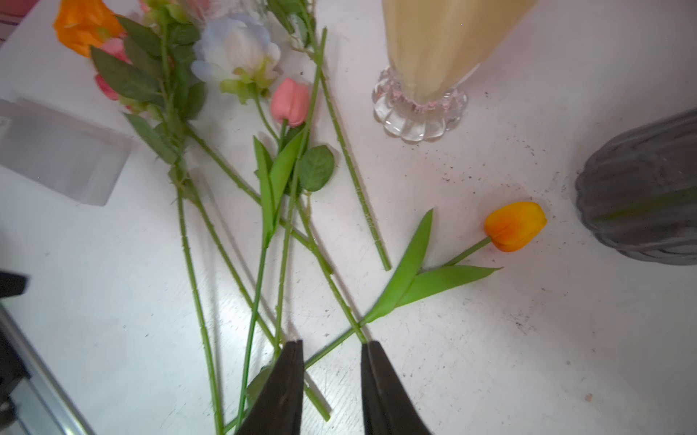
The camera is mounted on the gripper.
> What does the pink tulip at pixel x=290, y=102 measure across, in centimetres?
About 3.8 cm across.
> The pink tulip at pixel x=290, y=102 — depth, in centimetres?
The pink tulip at pixel x=290, y=102 sits about 24.3 cm away.
> Depth to the orange tulip at pixel x=514, y=226, please. Measure in centimetres.
Approximately 20.3 cm.
